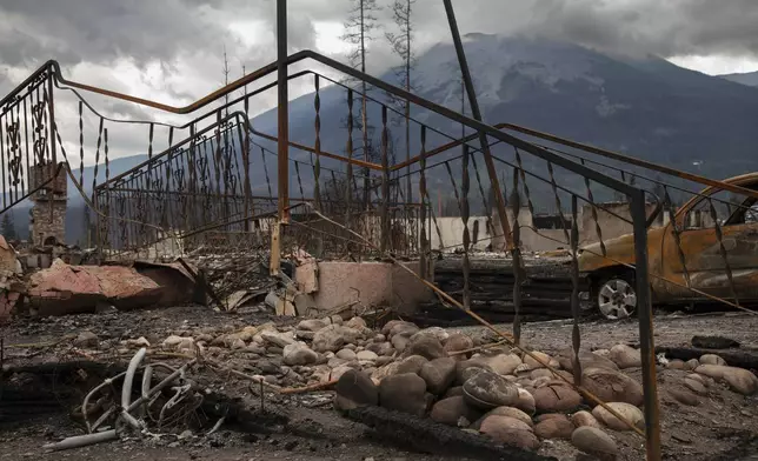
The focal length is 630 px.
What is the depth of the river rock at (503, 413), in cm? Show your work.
Endpoints: (475, 422), (532, 425)
Physical size ≈ 29.0 cm
Size in the image = √((532 - 475)² + (425 - 422)²) = 57 px
Depth = focal length × physical size / size in the image = 630 × 29.0 / 57 = 320.5 cm
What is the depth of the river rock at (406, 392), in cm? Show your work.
Endpoints: (378, 394), (427, 394)
Physical size ≈ 27.1 cm
Size in the image = 427 - 378 = 49 px
Depth = focal length × physical size / size in the image = 630 × 27.1 / 49 = 348.4 cm
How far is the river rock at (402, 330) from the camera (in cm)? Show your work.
Endpoints: (381, 330), (419, 328)
Physical size ≈ 31.4 cm
Size in the image = √((419 - 381)² + (330 - 328)²) = 38 px
Depth = focal length × physical size / size in the image = 630 × 31.4 / 38 = 520.6 cm
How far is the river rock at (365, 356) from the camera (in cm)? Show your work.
Endpoints: (355, 355), (378, 356)
Physical size ≈ 16.5 cm
Size in the image = √((378 - 355)² + (356 - 355)²) = 23 px
Depth = focal length × physical size / size in the image = 630 × 16.5 / 23 = 452.0 cm
